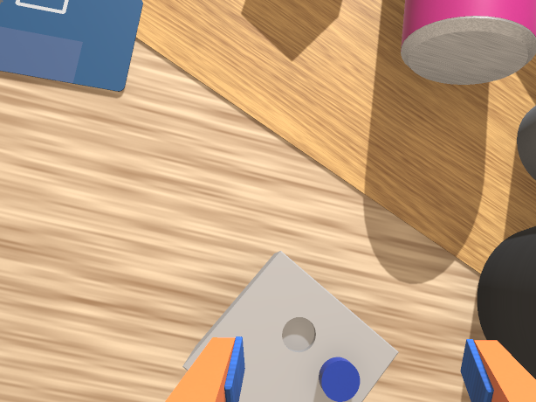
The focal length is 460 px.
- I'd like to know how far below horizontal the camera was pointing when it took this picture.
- About 82°.
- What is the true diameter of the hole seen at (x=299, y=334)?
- About 0.5 in.
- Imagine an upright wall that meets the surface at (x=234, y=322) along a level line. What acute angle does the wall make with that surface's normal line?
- About 0°.
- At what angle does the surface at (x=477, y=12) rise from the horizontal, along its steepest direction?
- About 16°.
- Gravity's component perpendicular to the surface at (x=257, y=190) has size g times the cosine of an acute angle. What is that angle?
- About 0°.
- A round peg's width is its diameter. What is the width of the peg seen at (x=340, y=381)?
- About 0.6 in.
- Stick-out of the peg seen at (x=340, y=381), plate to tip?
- About 0.3 in.
